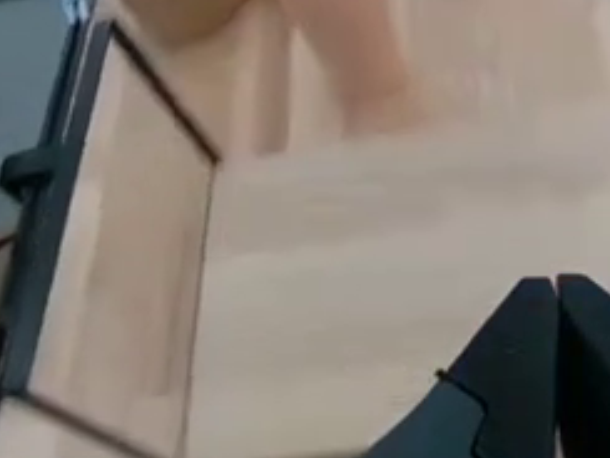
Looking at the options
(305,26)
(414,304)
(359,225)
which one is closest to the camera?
(414,304)

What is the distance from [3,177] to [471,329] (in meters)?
0.403

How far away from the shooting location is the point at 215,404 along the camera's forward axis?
1.496ft

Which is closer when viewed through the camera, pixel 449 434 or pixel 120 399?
pixel 449 434

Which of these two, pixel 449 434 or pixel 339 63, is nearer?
pixel 449 434

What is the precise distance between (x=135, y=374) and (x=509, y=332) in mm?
475

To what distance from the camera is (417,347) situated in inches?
17.01

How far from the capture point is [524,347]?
0.261ft

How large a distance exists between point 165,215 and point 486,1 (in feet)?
0.943

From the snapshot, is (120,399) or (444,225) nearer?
(444,225)

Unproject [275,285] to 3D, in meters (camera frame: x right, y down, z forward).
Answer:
(-0.014, 0.032, 0.482)

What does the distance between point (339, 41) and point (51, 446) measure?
30.6 centimetres

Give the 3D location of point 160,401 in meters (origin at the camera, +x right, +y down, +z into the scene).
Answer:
(-0.083, 0.103, 0.520)

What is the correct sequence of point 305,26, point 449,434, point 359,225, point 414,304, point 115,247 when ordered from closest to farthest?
point 449,434 → point 414,304 → point 359,225 → point 305,26 → point 115,247

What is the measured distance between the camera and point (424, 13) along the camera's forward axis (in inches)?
24.30

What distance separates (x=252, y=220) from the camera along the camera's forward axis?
51.1 centimetres

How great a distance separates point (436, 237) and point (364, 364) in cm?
8.3

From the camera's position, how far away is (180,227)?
58.5 centimetres

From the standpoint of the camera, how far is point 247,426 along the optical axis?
0.443 metres

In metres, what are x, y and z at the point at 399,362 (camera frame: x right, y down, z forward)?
(0.052, 0.070, 0.431)

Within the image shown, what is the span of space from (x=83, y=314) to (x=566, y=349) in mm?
522

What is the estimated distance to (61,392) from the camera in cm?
54.8

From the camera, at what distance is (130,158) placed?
636mm
